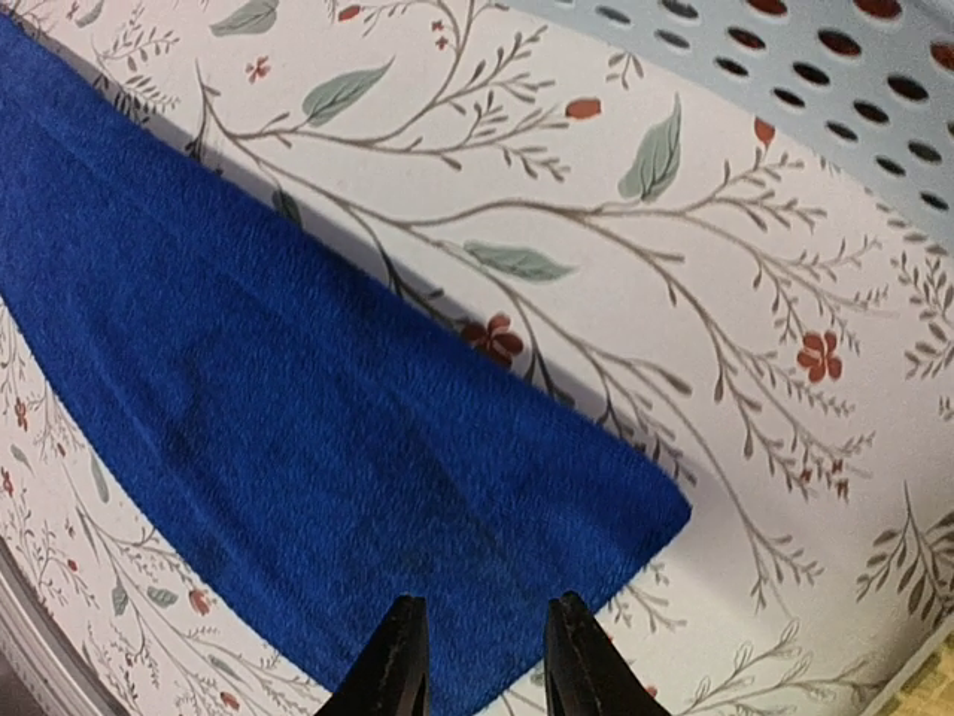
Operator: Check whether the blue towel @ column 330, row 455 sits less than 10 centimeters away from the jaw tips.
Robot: yep
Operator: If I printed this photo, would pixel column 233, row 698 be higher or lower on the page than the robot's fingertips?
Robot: lower
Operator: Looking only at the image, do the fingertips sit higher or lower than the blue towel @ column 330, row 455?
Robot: lower
